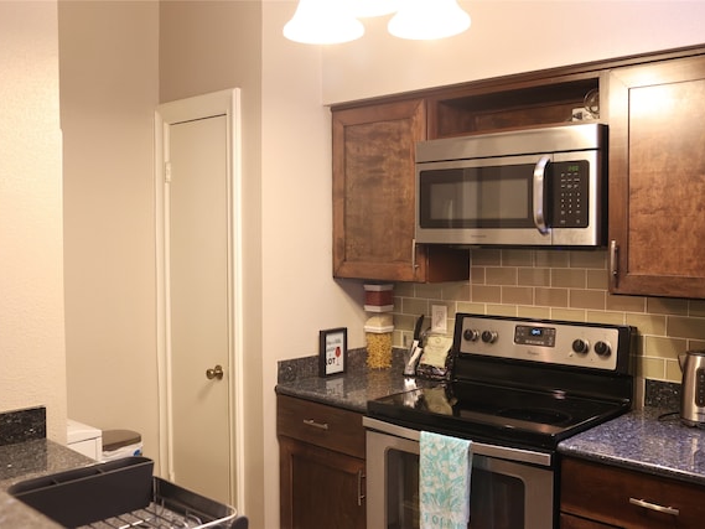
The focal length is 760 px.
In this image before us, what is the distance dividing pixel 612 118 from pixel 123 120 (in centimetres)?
206

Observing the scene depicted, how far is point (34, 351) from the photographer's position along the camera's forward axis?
2040 mm

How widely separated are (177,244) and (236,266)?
45cm

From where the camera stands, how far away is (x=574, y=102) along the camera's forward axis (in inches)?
112

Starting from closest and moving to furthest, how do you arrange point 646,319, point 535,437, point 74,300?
1. point 535,437
2. point 646,319
3. point 74,300

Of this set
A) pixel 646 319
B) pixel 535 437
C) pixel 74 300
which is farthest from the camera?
pixel 74 300

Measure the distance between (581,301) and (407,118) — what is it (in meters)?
0.97

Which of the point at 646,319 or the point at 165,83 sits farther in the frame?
the point at 165,83

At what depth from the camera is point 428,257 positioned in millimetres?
2988

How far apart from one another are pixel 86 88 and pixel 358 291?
57.4 inches

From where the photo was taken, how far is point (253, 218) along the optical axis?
301 centimetres

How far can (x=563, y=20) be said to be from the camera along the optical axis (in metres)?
2.50

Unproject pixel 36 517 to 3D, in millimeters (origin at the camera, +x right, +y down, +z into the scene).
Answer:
(-377, 302, 905)

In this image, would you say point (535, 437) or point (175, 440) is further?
point (175, 440)

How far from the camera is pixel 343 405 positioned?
9.21 ft

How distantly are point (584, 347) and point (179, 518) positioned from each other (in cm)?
175

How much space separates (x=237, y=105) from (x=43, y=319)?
1.31m

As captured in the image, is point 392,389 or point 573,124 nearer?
point 573,124

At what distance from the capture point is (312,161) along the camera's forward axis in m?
3.19

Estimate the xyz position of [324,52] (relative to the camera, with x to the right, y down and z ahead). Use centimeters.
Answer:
(-12, -89, 319)

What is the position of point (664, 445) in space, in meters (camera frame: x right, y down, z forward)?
(0.89, 0.52, 2.19)

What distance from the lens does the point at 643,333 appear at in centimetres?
268

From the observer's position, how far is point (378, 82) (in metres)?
3.02
